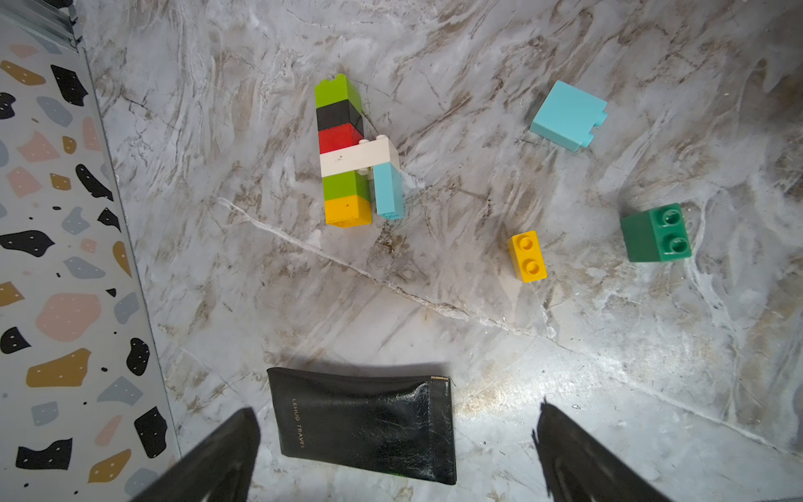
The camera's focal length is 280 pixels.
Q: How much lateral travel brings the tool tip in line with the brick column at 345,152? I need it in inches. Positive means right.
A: -1.8
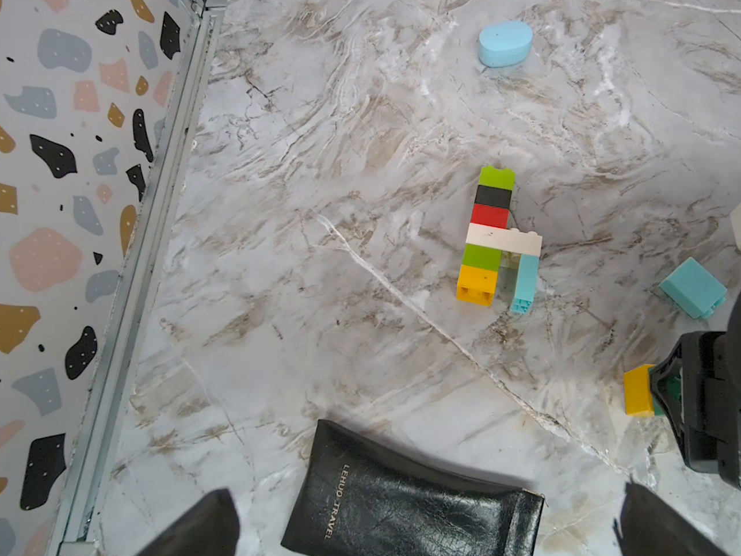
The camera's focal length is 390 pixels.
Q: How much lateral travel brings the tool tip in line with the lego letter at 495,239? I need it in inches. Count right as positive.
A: 2.3
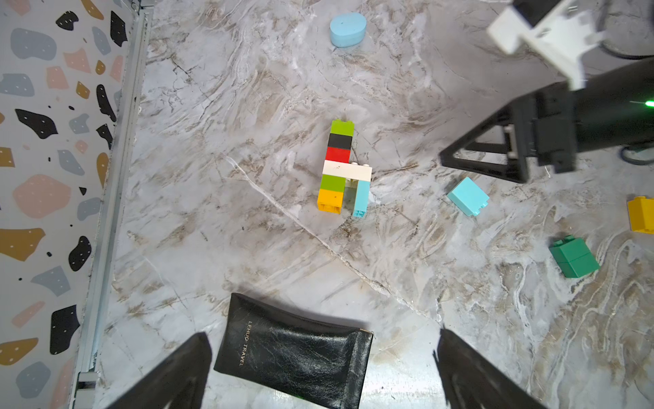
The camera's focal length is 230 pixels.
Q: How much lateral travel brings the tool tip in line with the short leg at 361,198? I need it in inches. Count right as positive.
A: 2.0
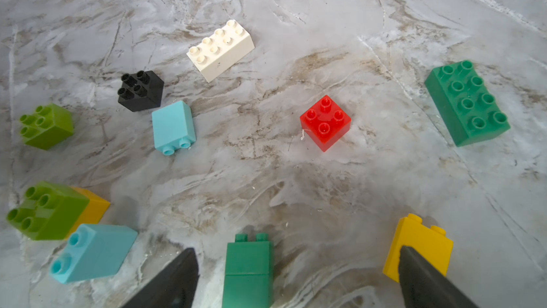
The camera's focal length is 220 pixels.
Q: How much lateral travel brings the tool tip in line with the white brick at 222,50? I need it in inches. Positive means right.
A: -3.3
